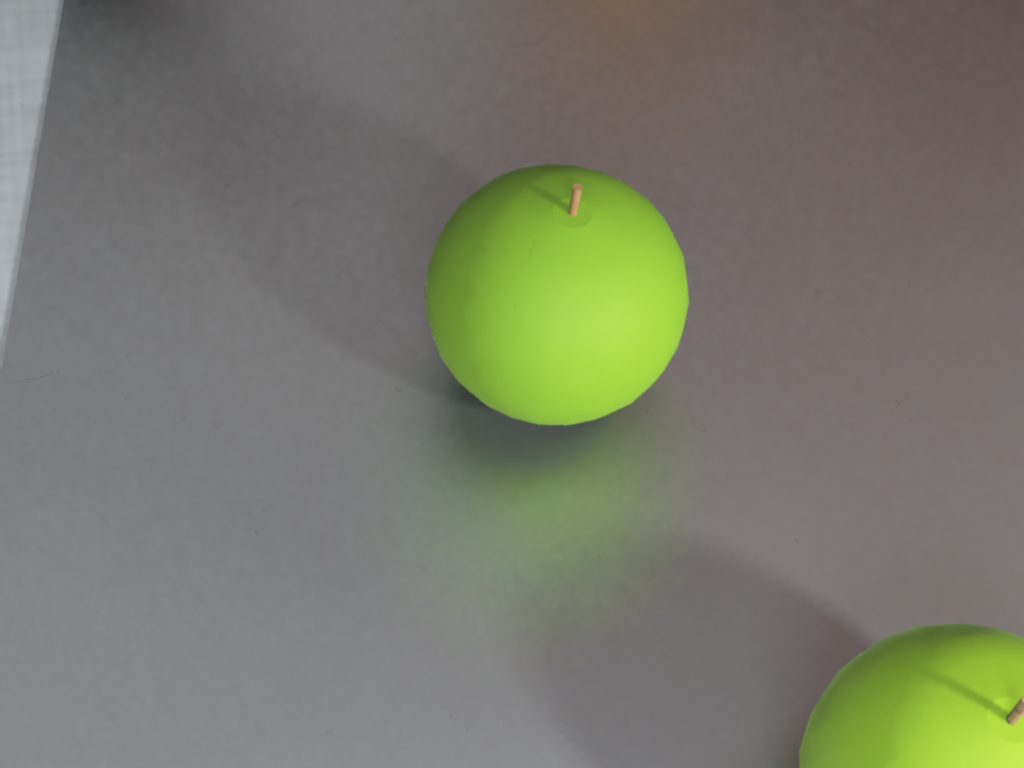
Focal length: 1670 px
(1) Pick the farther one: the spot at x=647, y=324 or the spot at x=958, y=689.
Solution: spot at x=647, y=324
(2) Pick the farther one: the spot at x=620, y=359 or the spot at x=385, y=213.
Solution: spot at x=385, y=213
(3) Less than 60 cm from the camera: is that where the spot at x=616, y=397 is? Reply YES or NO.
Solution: YES
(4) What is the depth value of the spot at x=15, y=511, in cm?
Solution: 45.9
